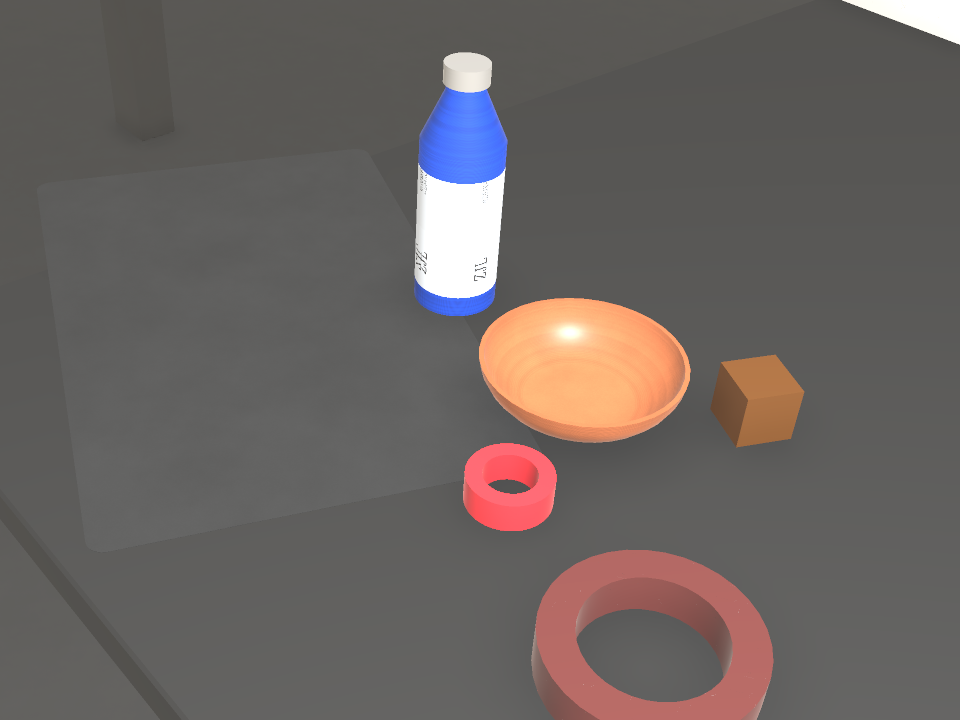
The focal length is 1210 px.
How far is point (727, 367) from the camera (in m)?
0.735
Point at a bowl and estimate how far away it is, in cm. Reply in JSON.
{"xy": [583, 369], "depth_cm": 77.9}
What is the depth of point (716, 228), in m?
0.940
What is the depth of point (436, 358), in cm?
78.6
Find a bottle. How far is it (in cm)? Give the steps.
Location: (460, 192)
Opposite edges: (455, 315), (466, 52)
Span in pixels = √((466 − 455)² + (315 − 52)²) = 263 px
Physical span ≈ 17.7 cm
Distance from the camera = focal length × physical span / span in pixels = 1210 × 17.7 / 263 = 81.4 cm
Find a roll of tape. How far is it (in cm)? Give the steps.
Location: (664, 595)
Opposite edges: (534, 635), (768, 635)
Span in pixels = 768 − 534 = 234 px
Physical span ≈ 11.5 cm
Distance from the camera = focal length × physical span / span in pixels = 1210 × 11.5 / 234 = 59.5 cm
